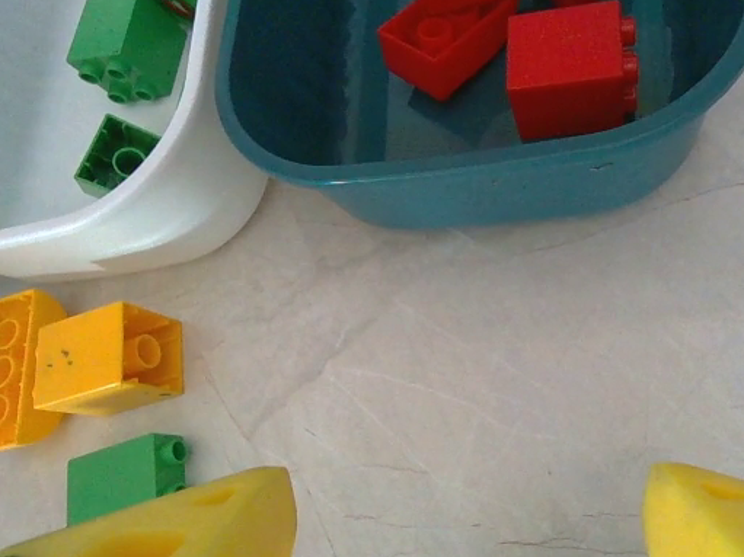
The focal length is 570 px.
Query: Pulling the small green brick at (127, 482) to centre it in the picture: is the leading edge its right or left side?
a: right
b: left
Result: a: right
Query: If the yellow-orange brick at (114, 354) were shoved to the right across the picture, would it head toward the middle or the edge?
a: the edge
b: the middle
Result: b: the middle
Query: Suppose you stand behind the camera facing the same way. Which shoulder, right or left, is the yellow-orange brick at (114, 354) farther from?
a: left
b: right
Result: b: right
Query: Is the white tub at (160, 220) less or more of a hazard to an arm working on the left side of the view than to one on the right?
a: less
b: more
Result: b: more
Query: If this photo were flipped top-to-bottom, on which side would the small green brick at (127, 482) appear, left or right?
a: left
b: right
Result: a: left
